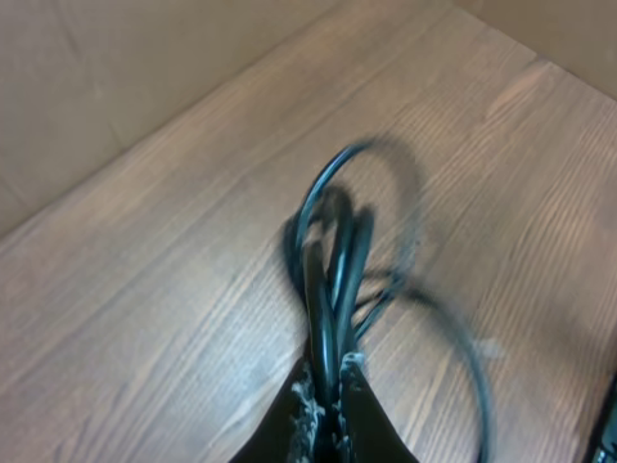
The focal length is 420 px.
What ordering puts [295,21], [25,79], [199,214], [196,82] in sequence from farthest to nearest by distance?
1. [295,21]
2. [196,82]
3. [199,214]
4. [25,79]

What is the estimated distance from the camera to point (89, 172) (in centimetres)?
61.7

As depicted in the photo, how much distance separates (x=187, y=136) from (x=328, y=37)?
351 mm

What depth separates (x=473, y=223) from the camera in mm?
642

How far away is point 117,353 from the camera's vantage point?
51.1 cm

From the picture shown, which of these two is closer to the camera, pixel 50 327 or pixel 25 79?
pixel 25 79

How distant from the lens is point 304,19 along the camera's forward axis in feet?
2.614

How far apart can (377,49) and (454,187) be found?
33.0 cm

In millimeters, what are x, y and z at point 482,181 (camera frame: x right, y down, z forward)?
(291, -83, 681)

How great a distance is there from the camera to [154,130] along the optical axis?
665 millimetres

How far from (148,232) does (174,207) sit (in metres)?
0.049

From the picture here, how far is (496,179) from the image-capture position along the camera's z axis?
686 mm

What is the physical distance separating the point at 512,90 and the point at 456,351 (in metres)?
0.540

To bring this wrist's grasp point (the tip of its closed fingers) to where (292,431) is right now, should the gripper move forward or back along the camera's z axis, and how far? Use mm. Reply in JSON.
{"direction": "back", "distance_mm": 32}

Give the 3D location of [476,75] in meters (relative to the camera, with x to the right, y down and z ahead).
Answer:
(0.331, -0.308, 0.801)

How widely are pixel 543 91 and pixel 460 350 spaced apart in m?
0.569

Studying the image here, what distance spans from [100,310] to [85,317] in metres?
0.018

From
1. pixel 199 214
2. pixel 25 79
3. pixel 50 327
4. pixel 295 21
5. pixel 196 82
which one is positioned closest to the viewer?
pixel 25 79

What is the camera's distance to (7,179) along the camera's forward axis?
52.0cm

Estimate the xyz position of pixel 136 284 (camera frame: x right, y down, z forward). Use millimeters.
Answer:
(-220, 69, 552)

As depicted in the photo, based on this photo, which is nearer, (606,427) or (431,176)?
(606,427)

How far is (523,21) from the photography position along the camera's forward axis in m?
0.832

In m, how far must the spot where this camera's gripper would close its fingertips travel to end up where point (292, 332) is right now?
0.455

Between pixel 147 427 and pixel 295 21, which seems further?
pixel 295 21

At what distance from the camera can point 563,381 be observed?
0.540m

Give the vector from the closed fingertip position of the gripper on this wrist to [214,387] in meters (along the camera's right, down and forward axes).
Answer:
(-0.116, 0.152, 0.407)

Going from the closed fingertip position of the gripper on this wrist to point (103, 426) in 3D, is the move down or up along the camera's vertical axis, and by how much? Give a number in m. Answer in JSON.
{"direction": "down", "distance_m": 0.182}
